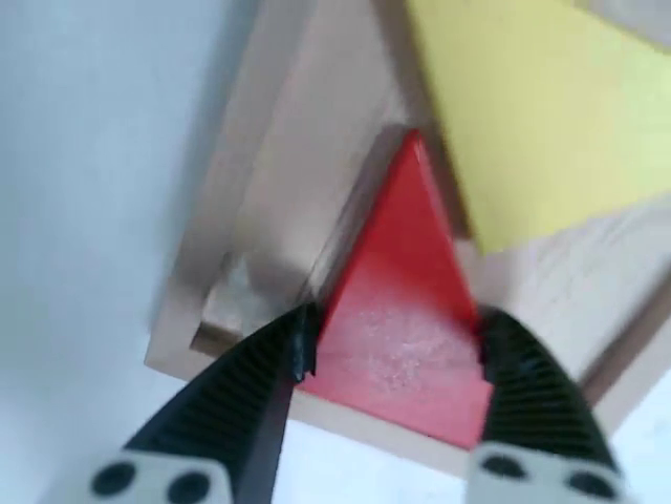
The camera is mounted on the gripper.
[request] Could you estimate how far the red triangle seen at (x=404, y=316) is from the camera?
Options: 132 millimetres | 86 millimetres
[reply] 132 millimetres
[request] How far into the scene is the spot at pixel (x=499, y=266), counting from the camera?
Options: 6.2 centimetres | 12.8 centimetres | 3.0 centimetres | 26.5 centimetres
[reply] 12.8 centimetres
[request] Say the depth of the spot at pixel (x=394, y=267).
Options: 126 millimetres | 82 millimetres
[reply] 126 millimetres
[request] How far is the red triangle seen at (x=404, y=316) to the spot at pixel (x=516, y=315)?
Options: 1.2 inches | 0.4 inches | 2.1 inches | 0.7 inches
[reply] 1.2 inches
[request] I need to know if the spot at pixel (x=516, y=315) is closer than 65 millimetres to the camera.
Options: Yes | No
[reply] No
